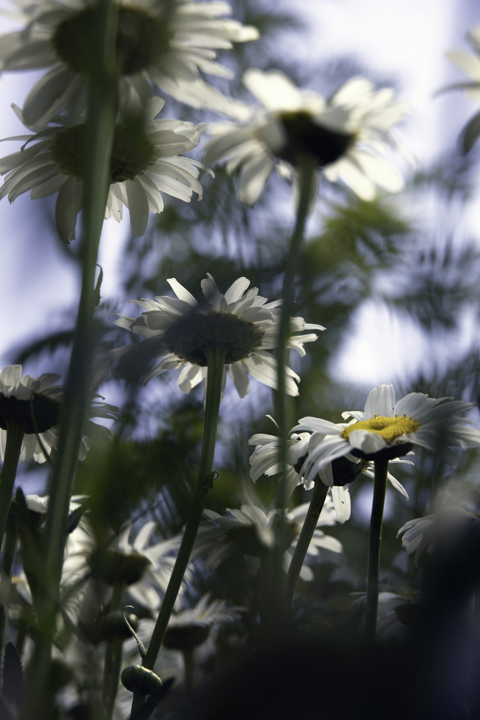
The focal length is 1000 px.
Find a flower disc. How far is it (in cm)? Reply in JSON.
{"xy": [130, 40], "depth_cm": 24.8}
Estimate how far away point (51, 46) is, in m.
0.255
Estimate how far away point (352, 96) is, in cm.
25.6
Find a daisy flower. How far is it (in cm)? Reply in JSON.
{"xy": [211, 330], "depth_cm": 34.0}
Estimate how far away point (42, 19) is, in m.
0.245
